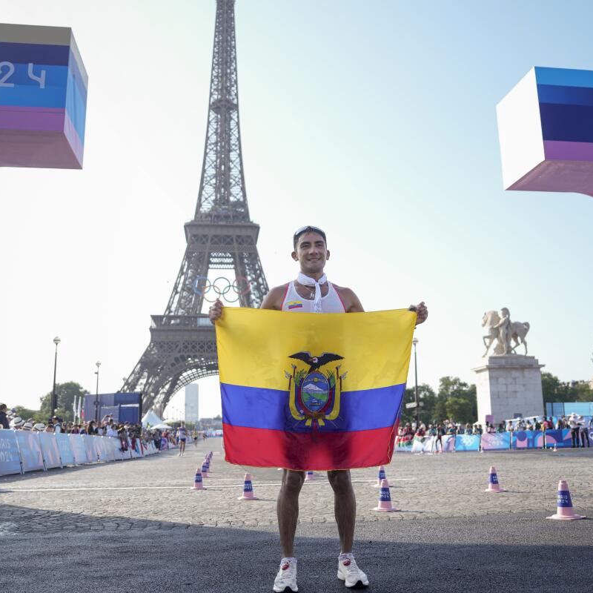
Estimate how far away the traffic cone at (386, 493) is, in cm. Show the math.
Edge pixels: (382, 479), (391, 511)
Physical span ≈ 37.1 cm
Apparent span = √((391 - 382)² + (511 - 479)²) = 33 px
Focal length ≈ 680 px
Distance = focal length × physical span / apparent span = 680 × 37.1 / 33 = 764.5 cm
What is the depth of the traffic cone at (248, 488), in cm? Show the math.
Edge pixels: (249, 473), (243, 500)
Physical span ≈ 36.7 cm
Apparent span = √((249 - 243)² + (500 - 473)²) = 28 px
Distance = focal length × physical span / apparent span = 680 × 36.7 / 28 = 891.3 cm
